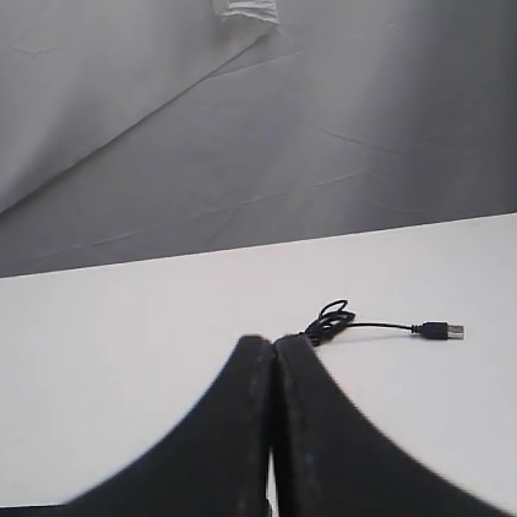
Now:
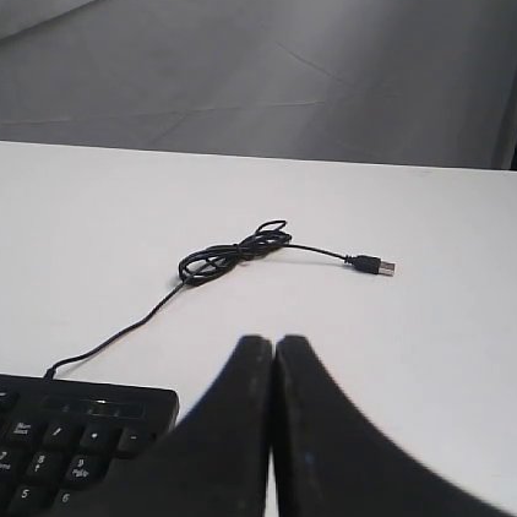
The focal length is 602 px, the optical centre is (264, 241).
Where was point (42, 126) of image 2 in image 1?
[107, 244]
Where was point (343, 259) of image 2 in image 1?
[409, 329]
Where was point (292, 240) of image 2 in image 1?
[355, 319]
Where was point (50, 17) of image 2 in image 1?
[101, 146]
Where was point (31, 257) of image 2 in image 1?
[112, 379]
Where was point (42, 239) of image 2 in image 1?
[120, 359]
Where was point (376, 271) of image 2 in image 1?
[445, 336]
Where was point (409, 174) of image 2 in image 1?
[461, 229]
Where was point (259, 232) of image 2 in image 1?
[322, 315]
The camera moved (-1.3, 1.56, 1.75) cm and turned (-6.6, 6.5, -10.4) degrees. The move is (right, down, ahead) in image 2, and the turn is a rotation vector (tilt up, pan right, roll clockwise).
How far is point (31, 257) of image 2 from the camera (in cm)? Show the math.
In image 1: (112, 379)
Lens distortion: small
Without the rotation = (112, 379) rotated by (6.6, -6.5, 10.4) degrees = (24, 275)
Disparity in y = 275 - 257 = 18 px
Pixels from centre = 275 - 241 = 34 px
Depth = (focal length * move down - pixels from centre * move ahead) / disparity = (602 * 1.56 - 34 * 1.75) / 18 = (939.12 - 59.5) / 18 = 879.62 / 18 = 48.9 cm
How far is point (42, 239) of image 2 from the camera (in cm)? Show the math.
In image 1: (120, 359)
Lens distortion: small
Without the rotation = (120, 359) rotated by (6.6, -6.5, 10.4) degrees = (35, 257)
Disparity in y = 257 - 239 = 18 px
Pixels from centre = 257 - 241 = 16 px
Depth = (focal length * move down - pixels from centre * move ahead) / disparity = (602 * 1.56 - 16 * 1.75) / 18 = (939.12 - 28) / 18 = 911.12 / 18 = 50.6 cm
